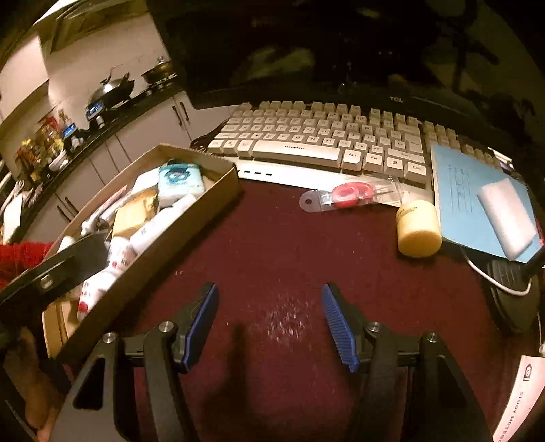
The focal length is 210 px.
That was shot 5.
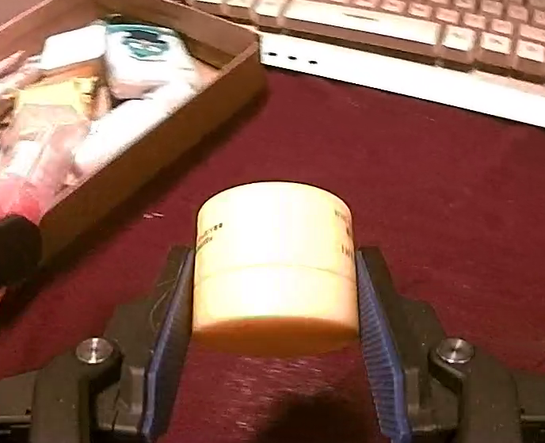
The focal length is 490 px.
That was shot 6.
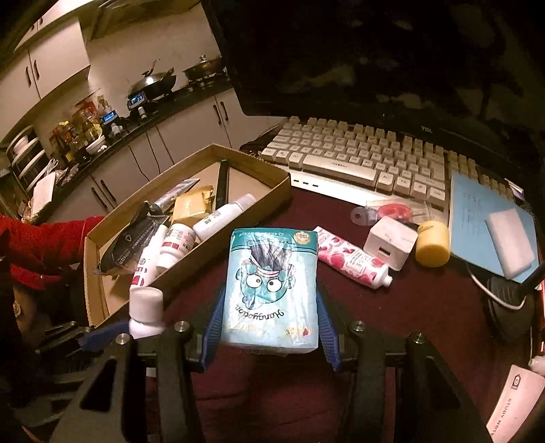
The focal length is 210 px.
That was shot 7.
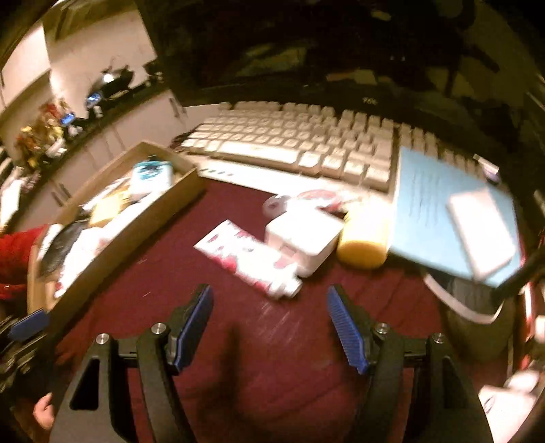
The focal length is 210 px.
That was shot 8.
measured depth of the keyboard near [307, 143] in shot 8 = 8.8 inches
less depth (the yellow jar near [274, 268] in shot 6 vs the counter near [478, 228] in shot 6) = The yellow jar
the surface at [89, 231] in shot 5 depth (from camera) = 7.7 inches
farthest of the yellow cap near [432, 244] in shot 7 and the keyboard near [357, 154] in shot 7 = The keyboard
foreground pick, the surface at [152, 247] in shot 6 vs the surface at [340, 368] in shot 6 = The surface at [340, 368] in shot 6
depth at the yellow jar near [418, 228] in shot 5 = 5.0 inches
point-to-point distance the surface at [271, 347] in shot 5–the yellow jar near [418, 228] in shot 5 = 5.4 inches
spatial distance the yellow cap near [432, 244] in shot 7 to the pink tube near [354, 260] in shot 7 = 3.2 inches
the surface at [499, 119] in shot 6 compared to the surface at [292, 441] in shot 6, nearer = The surface at [292, 441] in shot 6
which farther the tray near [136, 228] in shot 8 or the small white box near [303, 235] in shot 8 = The tray
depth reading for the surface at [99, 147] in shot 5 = 24.8 inches
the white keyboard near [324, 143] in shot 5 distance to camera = 8.6 inches
